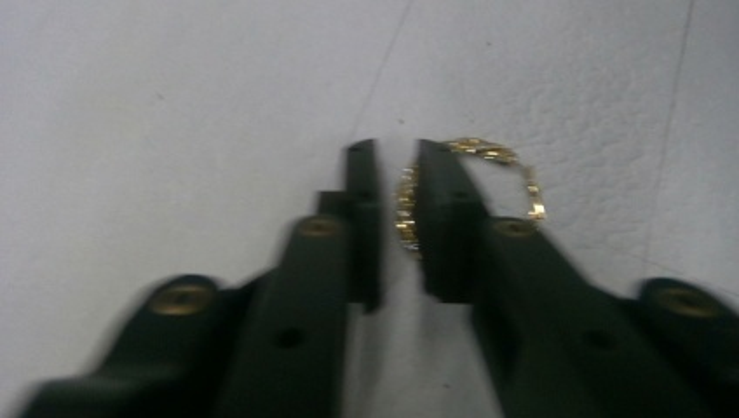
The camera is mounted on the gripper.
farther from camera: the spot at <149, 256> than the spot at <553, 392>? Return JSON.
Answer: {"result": true}
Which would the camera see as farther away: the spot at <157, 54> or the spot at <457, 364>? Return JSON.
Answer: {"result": "spot at <157, 54>"}
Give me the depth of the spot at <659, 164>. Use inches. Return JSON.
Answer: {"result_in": 4.4}
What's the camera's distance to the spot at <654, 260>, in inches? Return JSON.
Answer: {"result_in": 4.1}
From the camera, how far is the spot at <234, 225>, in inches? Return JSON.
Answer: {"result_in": 4.1}
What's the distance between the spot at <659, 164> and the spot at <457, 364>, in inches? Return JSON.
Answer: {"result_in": 3.4}
